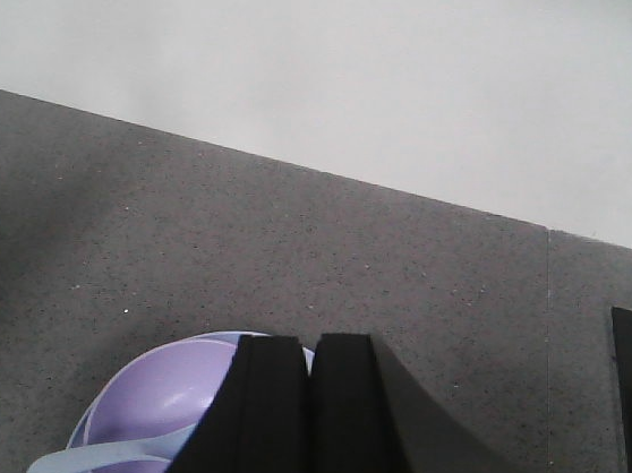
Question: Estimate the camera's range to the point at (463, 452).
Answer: Roughly 7.1 centimetres from the viewpoint.

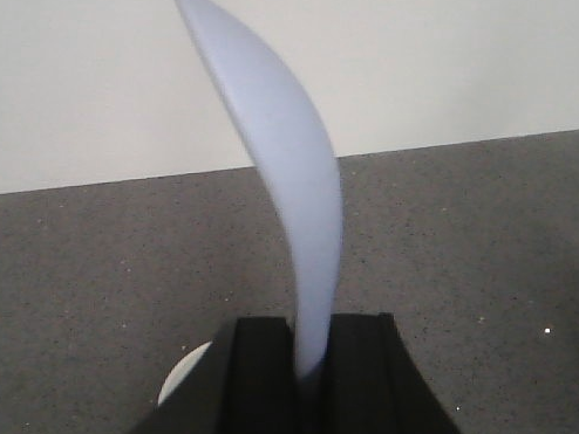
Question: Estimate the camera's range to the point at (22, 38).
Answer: Roughly 58.4 centimetres from the viewpoint.

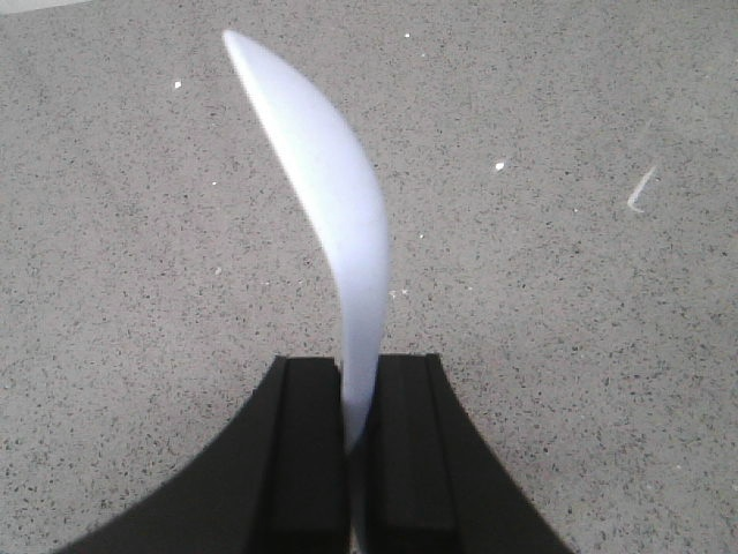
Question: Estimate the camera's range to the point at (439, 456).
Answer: Roughly 8.3 centimetres from the viewpoint.

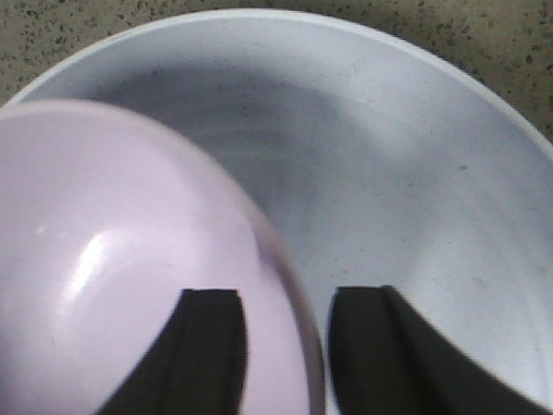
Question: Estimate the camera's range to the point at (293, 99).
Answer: Roughly 16.2 centimetres from the viewpoint.

